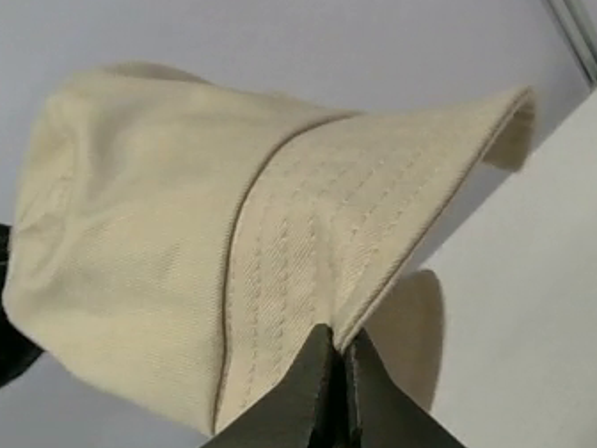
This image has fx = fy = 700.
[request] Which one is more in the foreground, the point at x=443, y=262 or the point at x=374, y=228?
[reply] the point at x=374, y=228
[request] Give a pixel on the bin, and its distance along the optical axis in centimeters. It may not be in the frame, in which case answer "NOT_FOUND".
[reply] NOT_FOUND
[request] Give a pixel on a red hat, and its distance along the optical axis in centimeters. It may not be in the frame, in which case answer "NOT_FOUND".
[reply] NOT_FOUND
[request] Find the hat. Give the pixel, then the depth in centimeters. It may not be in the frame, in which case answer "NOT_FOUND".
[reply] x=183, y=233, 18.6 cm
